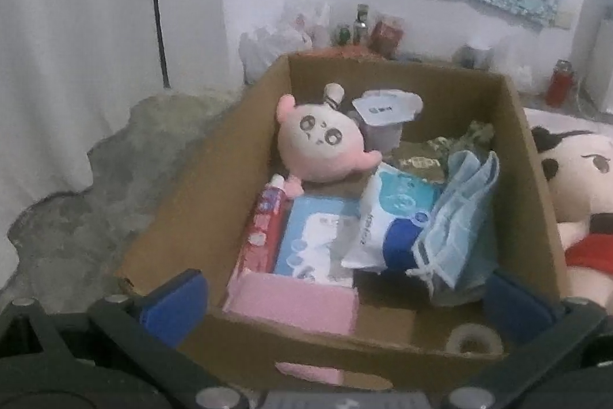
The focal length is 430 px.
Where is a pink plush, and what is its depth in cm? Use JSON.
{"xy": [319, 140], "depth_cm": 47.1}
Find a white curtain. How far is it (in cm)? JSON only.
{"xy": [26, 11], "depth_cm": 75.9}
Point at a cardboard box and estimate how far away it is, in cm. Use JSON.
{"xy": [212, 203], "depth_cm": 36.2}
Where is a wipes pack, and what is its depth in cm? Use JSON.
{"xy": [394, 218], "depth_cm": 39.8}
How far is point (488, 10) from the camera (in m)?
1.664
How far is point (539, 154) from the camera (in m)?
0.401
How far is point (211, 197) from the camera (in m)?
0.359
